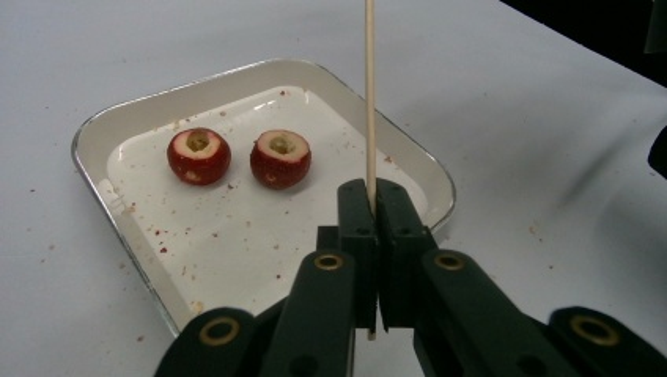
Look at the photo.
Which of the two, the red cored fruit at [197, 151] or the thin wooden skewer at [372, 190], is further from the camera? Tell me briefly.

The red cored fruit is the farther one.

Would you say the red cored fruit at [197, 151] is wider than 12 mm? (yes/no)

Yes

What's the range from the camera to the white tray, in mm? Tell me briefly.

Depth: 156 mm.

